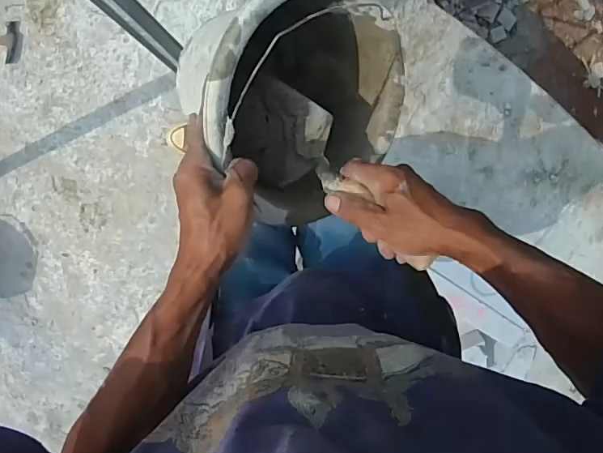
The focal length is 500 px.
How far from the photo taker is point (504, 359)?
5.597ft

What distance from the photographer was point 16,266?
1.375m

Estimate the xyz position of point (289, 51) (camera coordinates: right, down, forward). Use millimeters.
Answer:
(-10, -208, 573)

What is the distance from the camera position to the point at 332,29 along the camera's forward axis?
1.763ft

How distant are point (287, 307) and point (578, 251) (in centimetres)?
154.8

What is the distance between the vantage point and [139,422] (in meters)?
0.369

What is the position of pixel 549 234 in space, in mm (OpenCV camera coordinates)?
(891, 52, 1625)

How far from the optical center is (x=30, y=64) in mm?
1120

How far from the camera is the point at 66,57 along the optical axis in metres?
1.134

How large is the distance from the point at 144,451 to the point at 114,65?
1.097 metres

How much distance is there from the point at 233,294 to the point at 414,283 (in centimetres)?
22.7

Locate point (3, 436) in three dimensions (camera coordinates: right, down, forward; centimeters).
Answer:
(-19.2, 15.0, 27.3)

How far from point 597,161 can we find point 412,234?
142.8cm

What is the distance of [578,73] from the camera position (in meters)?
6.743

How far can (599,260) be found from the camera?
1.725m

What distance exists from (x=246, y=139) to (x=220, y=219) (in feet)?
0.378

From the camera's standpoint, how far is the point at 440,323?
1.864 feet
